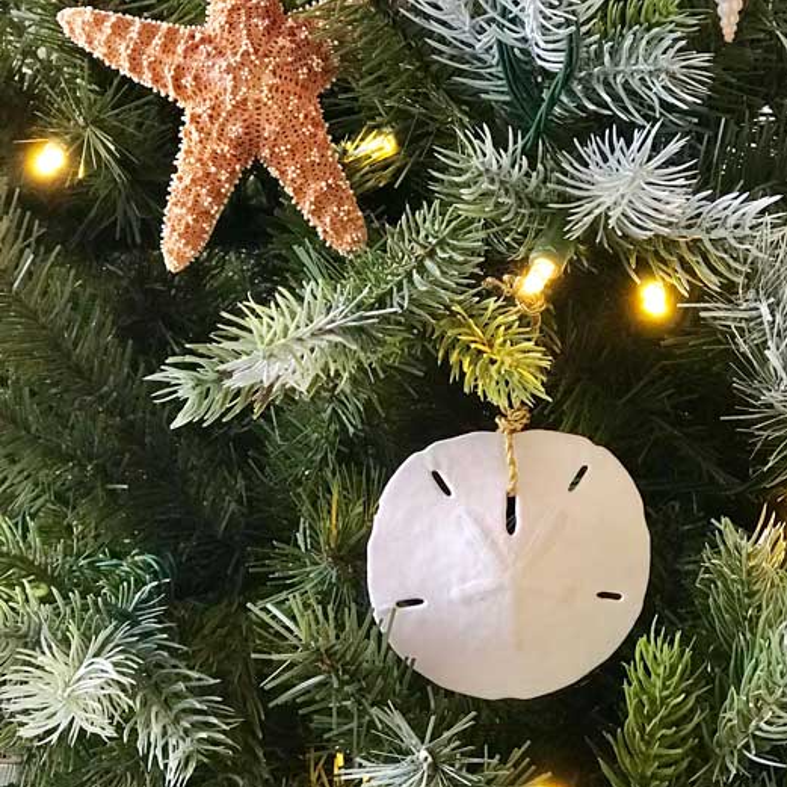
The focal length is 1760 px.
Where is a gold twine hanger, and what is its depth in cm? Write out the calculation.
Location: (508, 434)
Edge pixels: (508, 496), (514, 407)
Size in pixels = √((514 − 508)² + (496 − 407)²) = 89 px
Real size ≈ 2.4 cm
Distance = focal length × real size ÷ size in pixels = 1760 × 2.4 ÷ 89 = 47.5 cm
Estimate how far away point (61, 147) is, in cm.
50.2
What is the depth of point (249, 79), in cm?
47.1
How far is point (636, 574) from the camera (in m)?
0.476
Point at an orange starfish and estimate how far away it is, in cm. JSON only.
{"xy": [233, 89], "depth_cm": 47.1}
